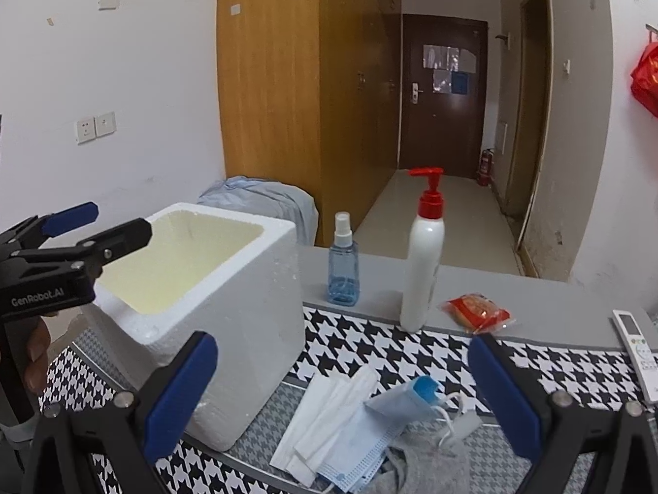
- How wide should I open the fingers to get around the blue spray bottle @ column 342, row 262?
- Approx. 39 mm.
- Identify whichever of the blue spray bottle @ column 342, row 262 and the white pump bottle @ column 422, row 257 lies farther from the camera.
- The blue spray bottle.
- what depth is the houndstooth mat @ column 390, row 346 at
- Approx. 346 mm.
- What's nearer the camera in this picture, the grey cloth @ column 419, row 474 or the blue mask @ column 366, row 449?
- The grey cloth.
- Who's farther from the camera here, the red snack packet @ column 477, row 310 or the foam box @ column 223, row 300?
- The red snack packet.
